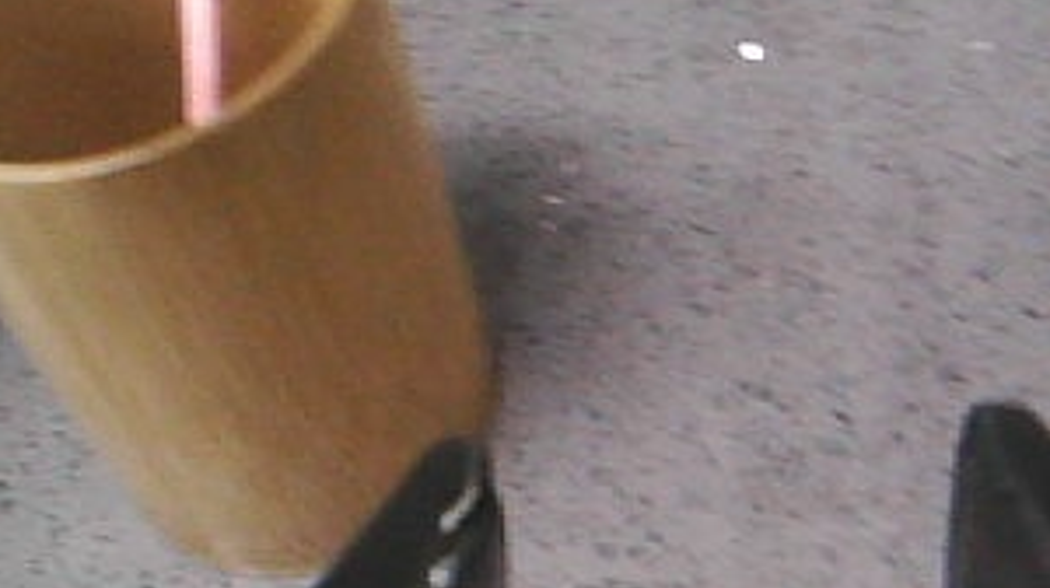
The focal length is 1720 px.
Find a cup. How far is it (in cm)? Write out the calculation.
Pixel: (239, 288)
Endpoints: (6, 317), (401, 51)
Size in the image = sqrt((401 - 6)**2 + (317 - 51)**2) = 476 px
True size ~ 7.6 cm
Depth = focal length * true size / size in the image = 1720 * 7.6 / 476 = 27.5 cm
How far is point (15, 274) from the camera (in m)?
0.27
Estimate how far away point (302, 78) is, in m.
0.26
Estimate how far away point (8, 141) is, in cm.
30.1
